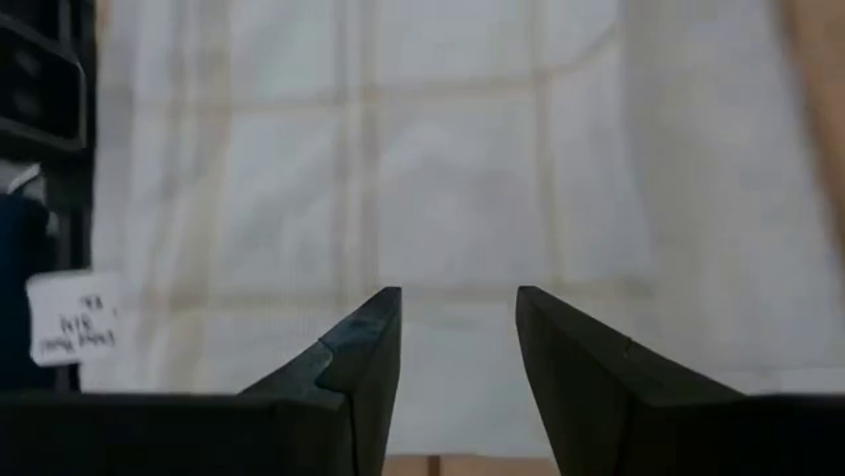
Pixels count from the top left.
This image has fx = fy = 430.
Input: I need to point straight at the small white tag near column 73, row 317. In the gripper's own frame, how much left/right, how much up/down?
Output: left 158 millimetres, then down 40 millimetres
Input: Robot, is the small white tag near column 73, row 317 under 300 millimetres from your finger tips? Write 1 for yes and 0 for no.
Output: 1
